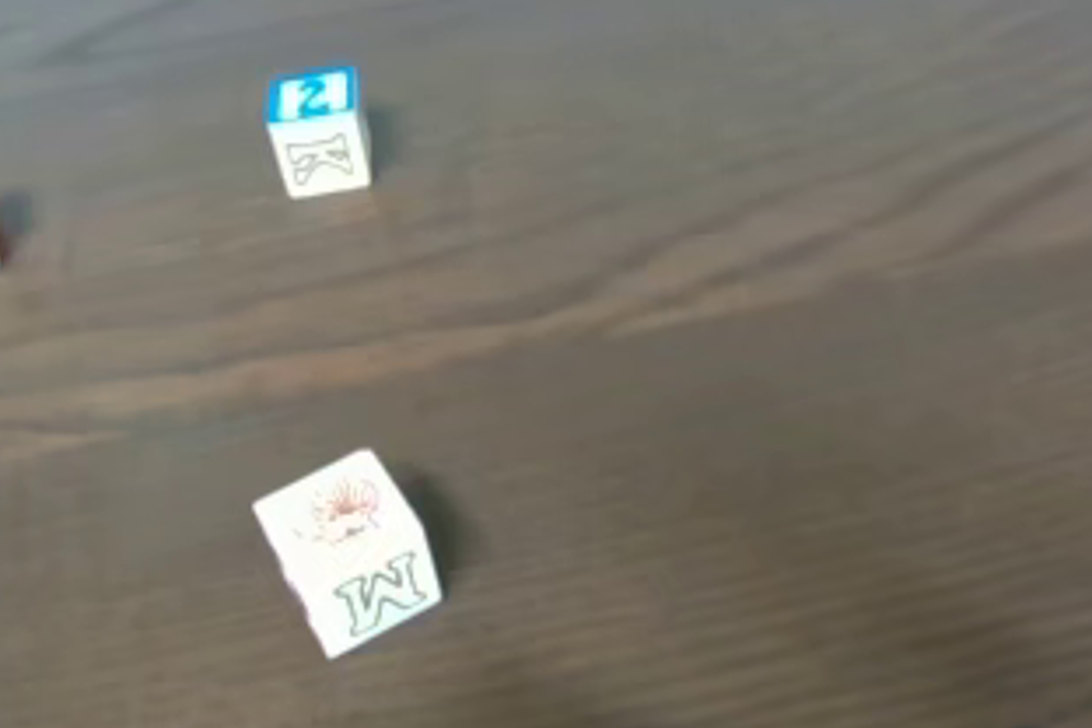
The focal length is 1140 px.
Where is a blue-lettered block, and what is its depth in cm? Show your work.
Pixel: (320, 124)
Edges: (308, 74), (327, 191)
Size in pixels = sqrt((327 - 308)^2 + (191 - 74)^2) = 119 px
True size: about 3.9 cm
Distance = focal length * true size / size in pixels = 1140 * 3.9 / 119 = 37.4 cm
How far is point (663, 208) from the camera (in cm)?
35.4
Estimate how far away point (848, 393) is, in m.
0.291
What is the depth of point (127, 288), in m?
0.371
